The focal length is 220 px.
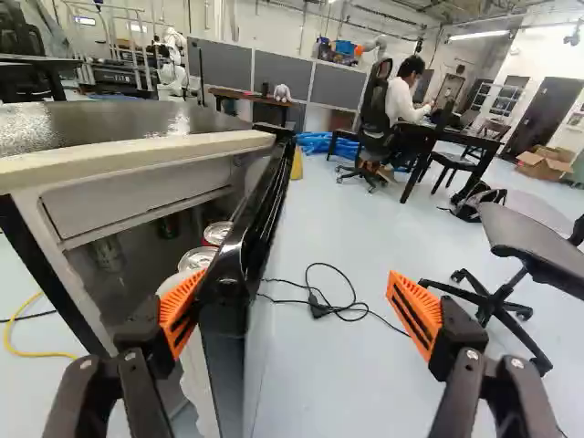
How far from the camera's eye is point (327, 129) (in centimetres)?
373.3

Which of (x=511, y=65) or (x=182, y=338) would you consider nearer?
(x=182, y=338)

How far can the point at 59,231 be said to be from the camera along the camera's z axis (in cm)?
30.5

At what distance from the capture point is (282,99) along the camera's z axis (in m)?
2.851

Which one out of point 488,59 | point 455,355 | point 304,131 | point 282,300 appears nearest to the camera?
point 455,355

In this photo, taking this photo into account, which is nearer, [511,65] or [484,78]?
[511,65]

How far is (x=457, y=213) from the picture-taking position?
2315 mm

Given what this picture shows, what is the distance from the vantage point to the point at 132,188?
0.367 m

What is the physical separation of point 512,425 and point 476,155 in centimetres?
364.9

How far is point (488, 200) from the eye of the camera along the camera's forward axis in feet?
7.018

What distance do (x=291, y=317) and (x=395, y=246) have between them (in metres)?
1.045

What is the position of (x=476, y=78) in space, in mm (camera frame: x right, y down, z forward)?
(5412, -4705, 6523)

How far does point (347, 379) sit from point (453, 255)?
1.404 m

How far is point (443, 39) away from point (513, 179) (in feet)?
16.730

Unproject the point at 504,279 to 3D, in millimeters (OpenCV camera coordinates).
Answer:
(1472, 362, 1555)

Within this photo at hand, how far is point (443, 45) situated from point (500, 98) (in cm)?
244.0

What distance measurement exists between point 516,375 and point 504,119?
323.66 inches

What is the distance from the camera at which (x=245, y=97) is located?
8.994 ft

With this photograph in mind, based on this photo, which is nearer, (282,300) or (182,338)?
(182,338)

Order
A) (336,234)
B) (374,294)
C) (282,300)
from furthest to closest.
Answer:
1. (336,234)
2. (374,294)
3. (282,300)

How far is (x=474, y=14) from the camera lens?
5.422m

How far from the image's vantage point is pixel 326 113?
356.8 cm

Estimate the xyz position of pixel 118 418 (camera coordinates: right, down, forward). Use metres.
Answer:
(-0.544, 0.558, 0.618)
